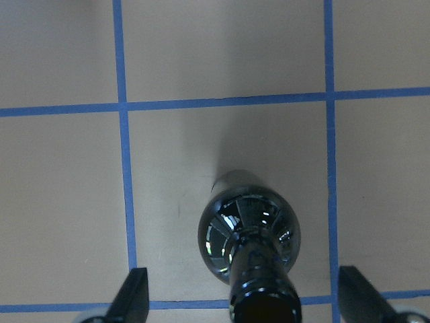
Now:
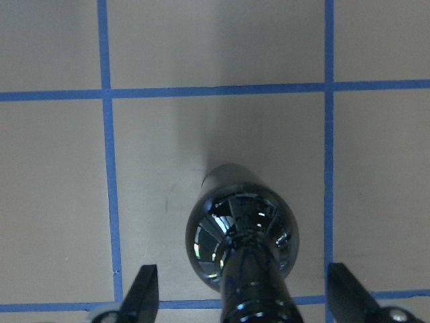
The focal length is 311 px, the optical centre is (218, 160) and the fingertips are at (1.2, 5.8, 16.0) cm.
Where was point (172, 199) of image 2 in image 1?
[184, 204]
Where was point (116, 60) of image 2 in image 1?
[132, 75]
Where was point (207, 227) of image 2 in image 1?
[217, 225]
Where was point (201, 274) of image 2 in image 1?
[213, 269]
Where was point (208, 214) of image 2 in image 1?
[218, 214]
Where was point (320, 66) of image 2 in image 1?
[321, 76]
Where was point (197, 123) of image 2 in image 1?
[207, 132]
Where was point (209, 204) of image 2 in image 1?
[218, 205]
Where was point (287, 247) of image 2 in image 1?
[289, 243]
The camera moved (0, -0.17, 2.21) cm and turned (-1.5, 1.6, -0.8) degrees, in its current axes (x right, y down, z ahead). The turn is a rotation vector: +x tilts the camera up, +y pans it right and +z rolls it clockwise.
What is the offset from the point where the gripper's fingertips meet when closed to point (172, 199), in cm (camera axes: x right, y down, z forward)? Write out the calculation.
Same point in image 1: (184, 204)
Lens distortion: small
Without the rotation = (184, 204) rotated by (1.5, -1.6, 0.8) degrees = (175, 195)
Shift in y = 195 - 199 = -4 px, too small to triangulate
Estimated depth ≈ 34.5 cm
Right of the camera = (x - centre x) · depth / focal length = (172 - 218) · 34.5 / 311 = -5.1 cm
Down from the camera = (y - centre y) · depth / focal length = (199 - 160) · 34.5 / 311 = 4.3 cm
Offset = (right, down, depth) - fingertips = (-5.1, 4.3, 34.5) - (1.2, 5.8, 16.0) = (-6.3, -1.5, 18.5) cm
If I closed now, would that point be between the fingertips? no
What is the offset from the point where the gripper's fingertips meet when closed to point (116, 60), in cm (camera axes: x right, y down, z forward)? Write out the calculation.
Same point in image 1: (132, 75)
Lens distortion: small
Without the rotation = (132, 75) rotated by (1.5, -1.6, 0.8) degrees = (123, 64)
Shift in x = 123 - 116 = 7 px, too small to triangulate
Estimated depth ≈ 32.9 cm
Right of the camera ≈ -10.7 cm
Down from the camera ≈ -10.7 cm
Offset = (right, down, depth) - fingertips = (-10.7, -10.7, 32.9) - (1.2, 5.8, 16.0) = (-11.9, -16.5, 16.9) cm
If I closed now, would that point be between the fingertips? no
